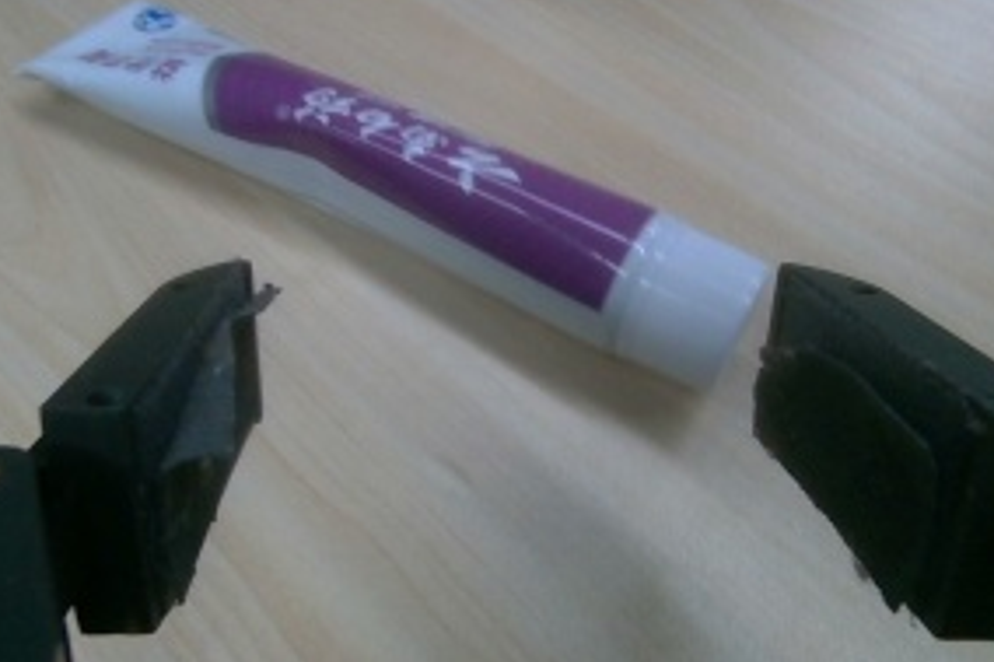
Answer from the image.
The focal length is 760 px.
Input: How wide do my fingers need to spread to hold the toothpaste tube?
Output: 0.026 m
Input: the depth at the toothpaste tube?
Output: 0.139 m
